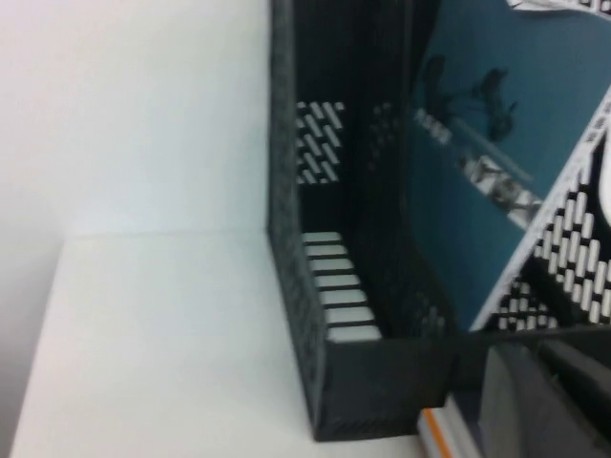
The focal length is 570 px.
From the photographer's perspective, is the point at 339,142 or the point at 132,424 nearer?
the point at 132,424

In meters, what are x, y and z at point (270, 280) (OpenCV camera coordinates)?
(-0.031, 0.043, 0.563)

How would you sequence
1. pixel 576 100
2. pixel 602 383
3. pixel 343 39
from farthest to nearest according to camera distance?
pixel 343 39, pixel 576 100, pixel 602 383

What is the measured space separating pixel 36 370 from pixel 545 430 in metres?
0.446

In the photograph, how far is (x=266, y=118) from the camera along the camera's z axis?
531 mm

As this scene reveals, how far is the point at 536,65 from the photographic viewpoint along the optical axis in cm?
36.6

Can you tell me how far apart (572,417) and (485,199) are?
1.149 ft

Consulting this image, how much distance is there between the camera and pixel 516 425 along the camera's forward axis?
3.45 inches

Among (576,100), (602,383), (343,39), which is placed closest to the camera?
(602,383)

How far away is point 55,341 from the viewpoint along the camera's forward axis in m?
0.477

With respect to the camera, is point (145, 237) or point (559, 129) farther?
point (145, 237)

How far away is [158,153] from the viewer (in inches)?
21.08

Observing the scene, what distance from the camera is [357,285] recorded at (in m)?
0.553

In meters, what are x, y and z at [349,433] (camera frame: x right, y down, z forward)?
(0.034, 0.139, 0.408)

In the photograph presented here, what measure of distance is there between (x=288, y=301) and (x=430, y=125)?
0.629 feet

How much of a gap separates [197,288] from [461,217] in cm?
25.1

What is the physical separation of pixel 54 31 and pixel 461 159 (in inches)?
13.11

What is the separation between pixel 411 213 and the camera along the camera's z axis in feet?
1.725

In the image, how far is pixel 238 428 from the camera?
1.364 ft

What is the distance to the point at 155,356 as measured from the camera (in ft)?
1.540

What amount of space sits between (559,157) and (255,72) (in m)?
0.268

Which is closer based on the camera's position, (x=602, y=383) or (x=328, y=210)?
(x=602, y=383)

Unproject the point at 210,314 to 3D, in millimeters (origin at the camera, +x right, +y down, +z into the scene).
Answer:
(-82, 70, 516)
